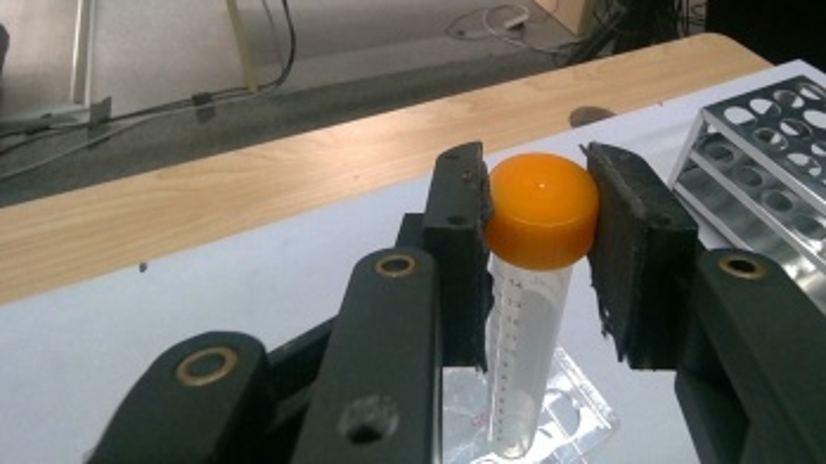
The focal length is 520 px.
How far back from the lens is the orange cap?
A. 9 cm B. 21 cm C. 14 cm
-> A. 9 cm
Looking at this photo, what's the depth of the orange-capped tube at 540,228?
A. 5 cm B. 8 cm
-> B. 8 cm
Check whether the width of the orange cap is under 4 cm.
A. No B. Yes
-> B. Yes
